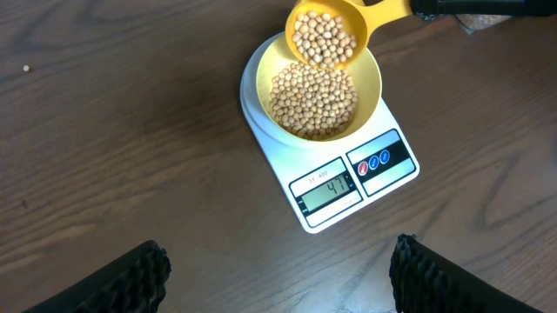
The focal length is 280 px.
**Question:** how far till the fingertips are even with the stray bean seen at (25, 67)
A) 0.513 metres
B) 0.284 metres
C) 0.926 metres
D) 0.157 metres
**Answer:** B

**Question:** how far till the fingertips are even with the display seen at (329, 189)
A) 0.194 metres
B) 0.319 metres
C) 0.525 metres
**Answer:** A

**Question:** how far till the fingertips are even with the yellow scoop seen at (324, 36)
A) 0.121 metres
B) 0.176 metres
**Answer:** B

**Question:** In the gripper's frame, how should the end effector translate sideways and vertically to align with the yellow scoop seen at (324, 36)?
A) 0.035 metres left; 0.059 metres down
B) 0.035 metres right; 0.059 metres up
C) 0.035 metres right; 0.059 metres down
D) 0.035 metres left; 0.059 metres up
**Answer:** B

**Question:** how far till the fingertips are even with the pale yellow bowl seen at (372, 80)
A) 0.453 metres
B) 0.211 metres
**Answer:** B

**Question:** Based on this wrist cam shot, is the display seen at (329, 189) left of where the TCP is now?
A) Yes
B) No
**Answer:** B

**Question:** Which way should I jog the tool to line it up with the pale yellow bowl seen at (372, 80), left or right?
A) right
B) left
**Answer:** A

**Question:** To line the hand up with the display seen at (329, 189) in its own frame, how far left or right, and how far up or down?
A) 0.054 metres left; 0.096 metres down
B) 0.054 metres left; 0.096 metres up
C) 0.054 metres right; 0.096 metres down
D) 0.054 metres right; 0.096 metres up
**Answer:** C

